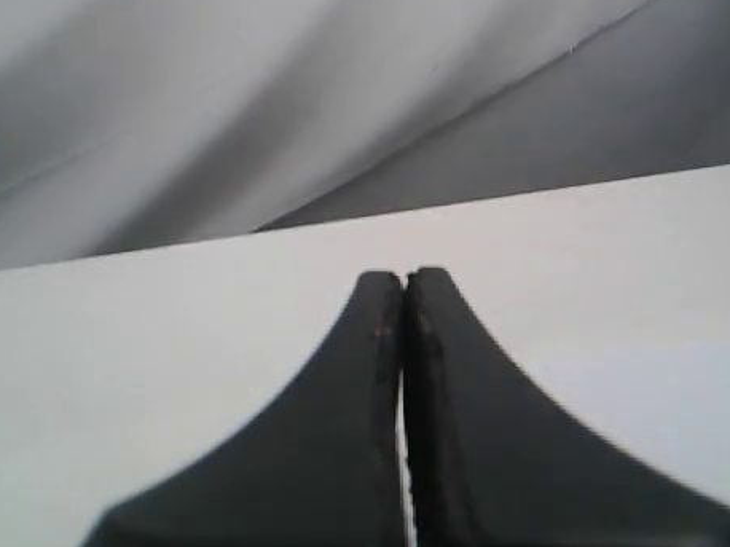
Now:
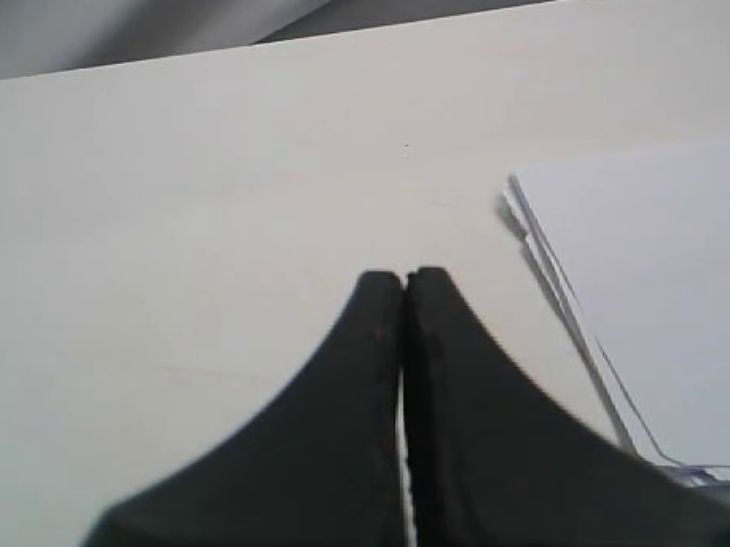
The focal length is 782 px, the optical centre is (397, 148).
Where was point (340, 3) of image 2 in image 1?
[354, 187]
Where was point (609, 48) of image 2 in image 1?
[616, 245]
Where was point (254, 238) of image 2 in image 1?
hidden
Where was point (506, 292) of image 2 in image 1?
hidden
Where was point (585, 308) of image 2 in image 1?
hidden
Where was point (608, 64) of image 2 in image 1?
[615, 262]
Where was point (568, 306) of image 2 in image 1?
hidden
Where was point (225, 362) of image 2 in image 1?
out of view
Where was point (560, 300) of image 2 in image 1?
hidden
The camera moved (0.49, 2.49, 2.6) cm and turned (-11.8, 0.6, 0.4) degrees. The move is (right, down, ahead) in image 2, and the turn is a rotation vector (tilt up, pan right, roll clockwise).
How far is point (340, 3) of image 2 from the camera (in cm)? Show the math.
Same point in image 1: (354, 187)
Lens distortion: small
Corrected for the turn = (354, 187) rotated by (11.8, -0.6, -0.4) degrees = (345, 25)
Shift in y = 25 - 3 = 22 px
Pixels from centre = 25 - 148 = -123 px
Depth = (focal length · move down - pixels from centre · move ahead) / shift = (782 · 2.49 - (-123) · 2.6) / 22 = (1947.18 - (-319.8)) / 22 = 2266.98 / 22 = 103.0 cm
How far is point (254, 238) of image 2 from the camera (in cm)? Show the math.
Same point in image 1: hidden, so can't triangulate
Depth by eye ≈ 45.8 cm
